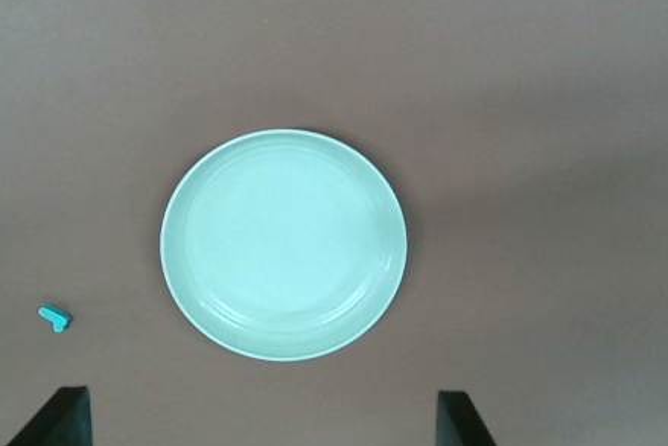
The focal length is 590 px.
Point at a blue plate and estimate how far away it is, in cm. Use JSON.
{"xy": [282, 247], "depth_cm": 49.6}
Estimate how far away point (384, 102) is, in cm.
47.0
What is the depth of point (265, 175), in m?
0.479
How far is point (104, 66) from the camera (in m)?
0.457
